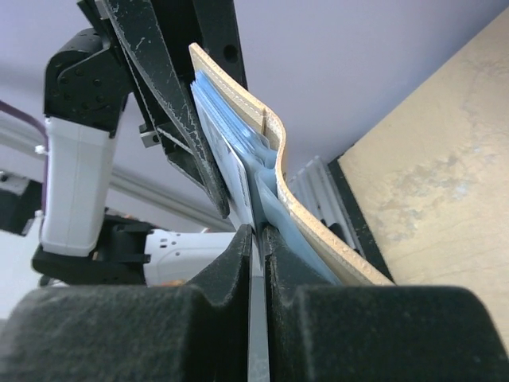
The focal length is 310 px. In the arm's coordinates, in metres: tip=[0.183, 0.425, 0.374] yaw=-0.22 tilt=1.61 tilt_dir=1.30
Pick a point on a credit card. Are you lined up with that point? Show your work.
Credit card: pixel (227, 171)
Spot straight below the gripper: right of the image
Error right in the image: about 0.009 m (as if seen from straight overhead; perspective puts the point's pixel left of the landing spot)
Error up in the image: about 0.014 m
Image right, in the arm's axes = (cos(yaw), sin(yaw)) = (cos(-0.22), sin(-0.22)) = (0.976, -0.218)
Image up, in the arm's axes = (-sin(yaw), cos(yaw)) = (0.218, 0.976)
Move = error right * image right + error up * image up = 0.009 * (0.976, -0.218) + 0.014 * (0.218, 0.976) = (0.012, 0.012) m
Target = tip + move = (0.183, 0.425) + (0.012, 0.012) = (0.195, 0.437) m
Distance to move = sqrt(0.012^2 + 0.012^2) = 0.017 m
Lined up (within 0.02 m)? 0.017 < 0.02, so yes
